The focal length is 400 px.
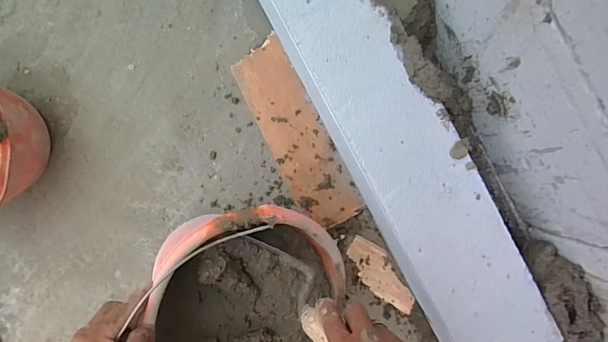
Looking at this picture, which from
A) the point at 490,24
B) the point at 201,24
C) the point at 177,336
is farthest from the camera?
the point at 201,24

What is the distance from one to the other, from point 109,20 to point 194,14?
13.2 centimetres

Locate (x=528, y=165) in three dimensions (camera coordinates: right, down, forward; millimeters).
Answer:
(227, -6, 408)

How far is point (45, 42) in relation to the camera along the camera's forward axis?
0.593 m

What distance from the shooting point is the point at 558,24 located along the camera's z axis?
277mm

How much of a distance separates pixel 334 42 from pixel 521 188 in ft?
0.856

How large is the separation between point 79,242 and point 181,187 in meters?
0.189

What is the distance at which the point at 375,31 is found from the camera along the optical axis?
1.282 feet

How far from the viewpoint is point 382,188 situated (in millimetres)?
400

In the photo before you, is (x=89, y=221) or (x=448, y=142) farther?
(x=89, y=221)

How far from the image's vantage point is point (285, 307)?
500 mm

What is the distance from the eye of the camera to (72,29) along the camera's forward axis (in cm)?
59.3

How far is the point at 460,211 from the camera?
0.401m

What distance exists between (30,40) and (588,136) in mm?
717

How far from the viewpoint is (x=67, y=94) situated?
0.599 m

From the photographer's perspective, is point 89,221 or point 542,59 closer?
point 542,59

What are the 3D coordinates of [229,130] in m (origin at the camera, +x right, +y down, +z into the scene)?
(-0.115, -0.062, 0.605)

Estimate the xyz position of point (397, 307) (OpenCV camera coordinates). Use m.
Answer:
(0.143, 0.210, 0.614)

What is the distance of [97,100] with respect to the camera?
59.8 cm

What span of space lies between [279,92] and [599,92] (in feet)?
1.304

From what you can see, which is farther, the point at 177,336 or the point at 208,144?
the point at 208,144

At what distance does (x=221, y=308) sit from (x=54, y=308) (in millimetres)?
330

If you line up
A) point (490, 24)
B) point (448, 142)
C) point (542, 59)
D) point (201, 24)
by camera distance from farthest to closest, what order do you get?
point (201, 24) > point (448, 142) > point (490, 24) > point (542, 59)
